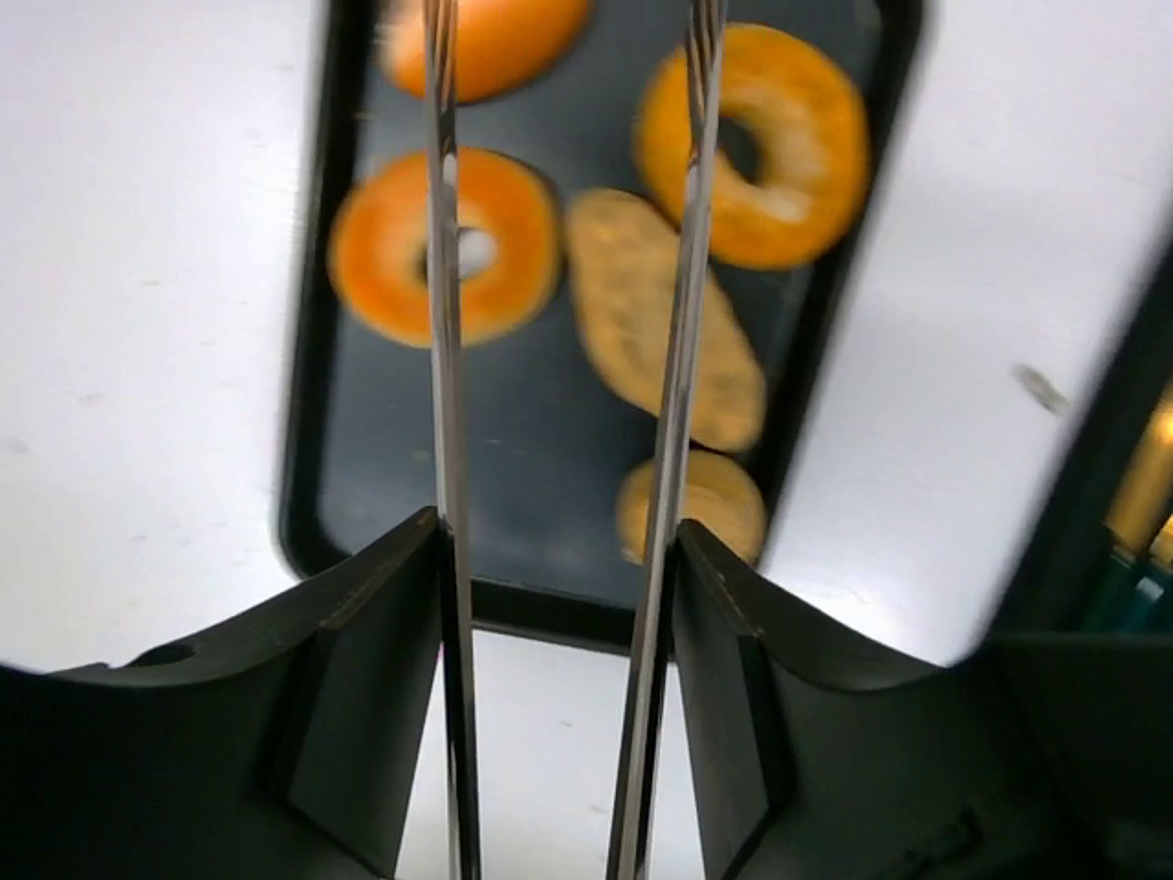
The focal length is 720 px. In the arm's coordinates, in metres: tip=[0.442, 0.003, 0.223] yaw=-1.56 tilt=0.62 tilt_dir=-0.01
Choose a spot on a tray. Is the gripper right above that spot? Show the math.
Tray: at (532, 420)
Where the gripper would land: (569, 369)
Offset right in the image ≈ -0.017 m
Offset up in the image ≈ -0.026 m
Image right, in the arm's axes = (cos(yaw), sin(yaw)) = (cos(-1.56), sin(-1.56)) = (0.011, -1.000)
Image up, in the arm's axes = (-sin(yaw), cos(yaw)) = (1.000, 0.011)
Move = offset right × image right + offset up × image up = -0.017 × (0.011, -1.000) + (-0.026) × (1.000, 0.011) = (-0.026, 0.017) m
Goal = tip + move = (0.442, 0.003) + (-0.026, 0.017) = (0.416, 0.020) m
Distance to move = √((-0.026)² + 0.017²) = 0.031 m
Lined up (within 0.02 m)? 0.031 ≥ 0.02, so no
